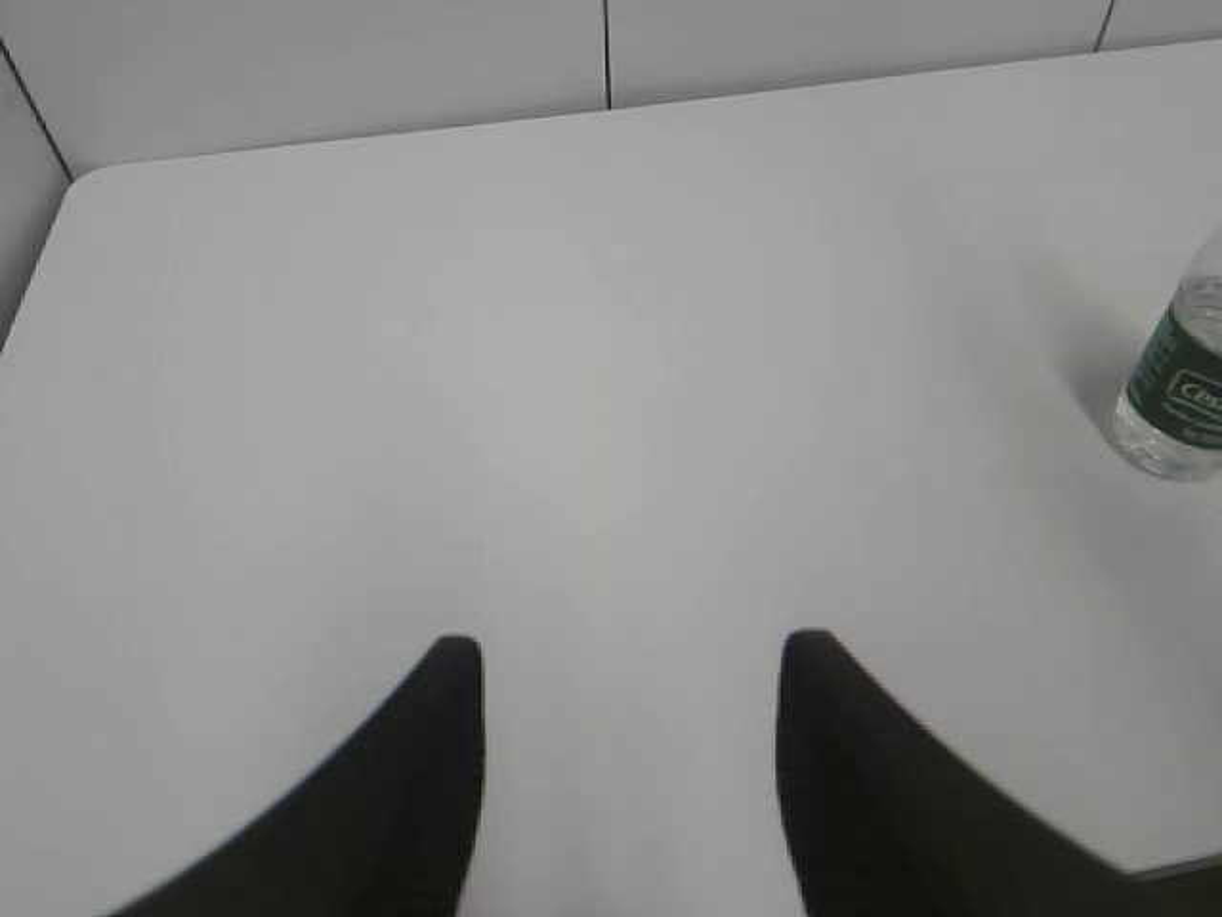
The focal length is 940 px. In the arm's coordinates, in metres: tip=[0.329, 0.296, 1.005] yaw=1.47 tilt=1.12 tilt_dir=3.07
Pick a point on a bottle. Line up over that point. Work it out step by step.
Bottle: at (1169, 409)
Where the gripper would land: below the image
Gap right in the image ≈ 0.232 m
Gap up in the image ≈ 0.242 m
Image right, in the arm's axes = (cos(yaw), sin(yaw)) = (cos(1.47), sin(1.47)) = (0.101, 0.995)
Image up, in the arm's axes = (-sin(yaw), cos(yaw)) = (-0.995, 0.101)
Move = gap right × image right + gap up × image up = 0.232 × (0.101, 0.995) + 0.242 × (-0.995, 0.101) = (-0.217, 0.255) m
New position = tip + move = (0.329, 0.296) + (-0.217, 0.255) = (0.112, 0.551) m
Length of the move = √((-0.217)² + 0.255²) = 0.335 m
Lined up before the move (within 0.02 m)? 0.335 ≥ 0.02, so no
